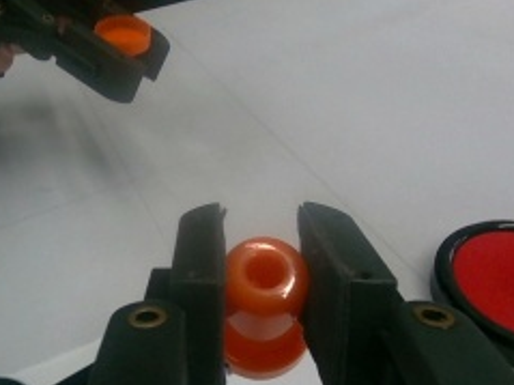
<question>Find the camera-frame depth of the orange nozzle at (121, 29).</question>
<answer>226 mm</answer>
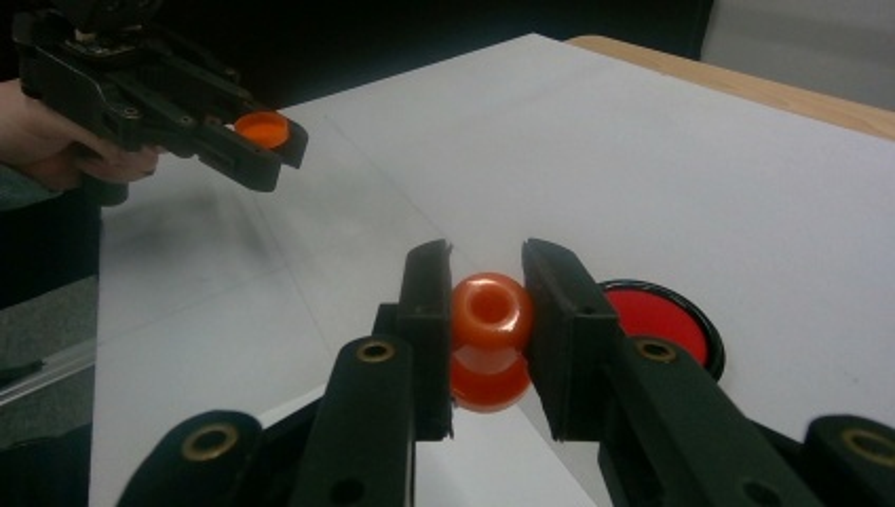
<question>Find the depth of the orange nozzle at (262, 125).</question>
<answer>240 mm</answer>
